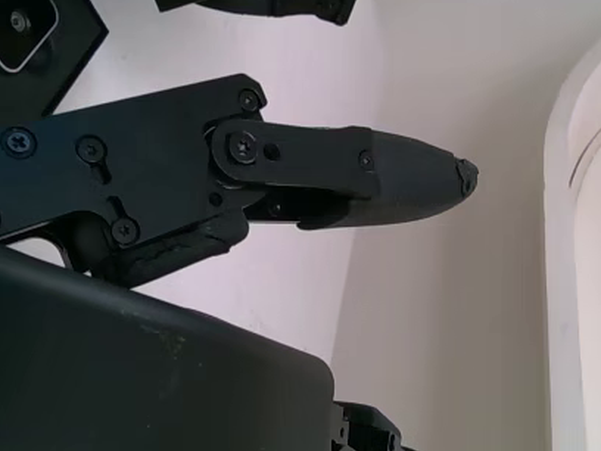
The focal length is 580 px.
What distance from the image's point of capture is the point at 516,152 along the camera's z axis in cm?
106.9

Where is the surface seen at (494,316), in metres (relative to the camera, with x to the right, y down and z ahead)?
(0.309, 0.145, 0.934)

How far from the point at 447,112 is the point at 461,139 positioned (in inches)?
2.95

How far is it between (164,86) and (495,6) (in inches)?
43.08

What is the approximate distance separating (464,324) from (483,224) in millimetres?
189

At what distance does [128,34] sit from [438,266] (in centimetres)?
77.1

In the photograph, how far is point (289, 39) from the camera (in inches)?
22.63

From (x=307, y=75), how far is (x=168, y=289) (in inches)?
12.91

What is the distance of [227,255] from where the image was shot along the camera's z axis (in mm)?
461

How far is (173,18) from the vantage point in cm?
38.1

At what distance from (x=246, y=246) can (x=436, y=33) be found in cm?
96.3

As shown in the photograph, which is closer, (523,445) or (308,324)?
(308,324)

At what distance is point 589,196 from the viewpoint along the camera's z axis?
3.173ft

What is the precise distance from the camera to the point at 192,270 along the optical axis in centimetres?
41.2

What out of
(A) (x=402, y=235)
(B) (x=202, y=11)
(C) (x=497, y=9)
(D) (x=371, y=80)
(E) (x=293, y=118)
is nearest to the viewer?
(B) (x=202, y=11)

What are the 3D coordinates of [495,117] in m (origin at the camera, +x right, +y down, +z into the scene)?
(0.377, -0.210, 1.122)

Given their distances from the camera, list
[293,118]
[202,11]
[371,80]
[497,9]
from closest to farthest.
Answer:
[202,11]
[293,118]
[371,80]
[497,9]

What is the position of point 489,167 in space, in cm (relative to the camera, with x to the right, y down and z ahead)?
(34.8, -10.8, 107.2)

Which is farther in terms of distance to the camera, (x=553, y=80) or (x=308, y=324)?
(x=553, y=80)

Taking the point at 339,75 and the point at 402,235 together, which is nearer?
the point at 339,75

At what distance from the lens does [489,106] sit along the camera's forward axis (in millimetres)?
1138

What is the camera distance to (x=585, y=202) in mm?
964

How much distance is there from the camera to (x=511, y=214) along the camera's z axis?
1.01m
